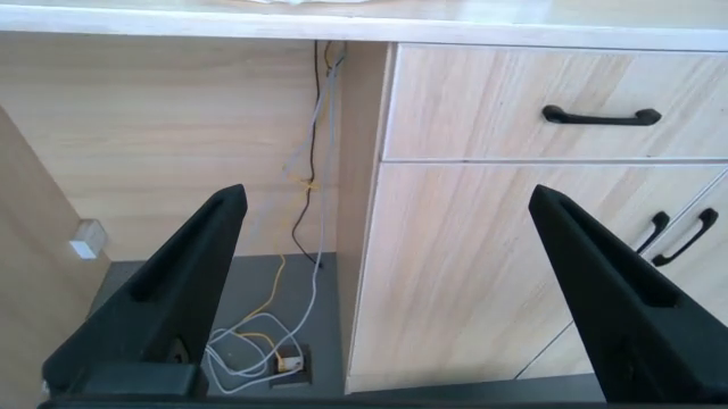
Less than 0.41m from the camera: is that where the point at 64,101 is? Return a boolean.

False

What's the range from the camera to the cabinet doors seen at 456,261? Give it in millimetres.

Approx. 572mm.

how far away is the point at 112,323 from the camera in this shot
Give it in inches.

Approx. 3.0in.

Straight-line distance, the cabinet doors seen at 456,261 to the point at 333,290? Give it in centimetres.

Approx. 65.2cm.

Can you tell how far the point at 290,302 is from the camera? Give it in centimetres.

Approx. 112.7cm.

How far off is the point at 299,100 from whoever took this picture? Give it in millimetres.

Approx. 826mm.

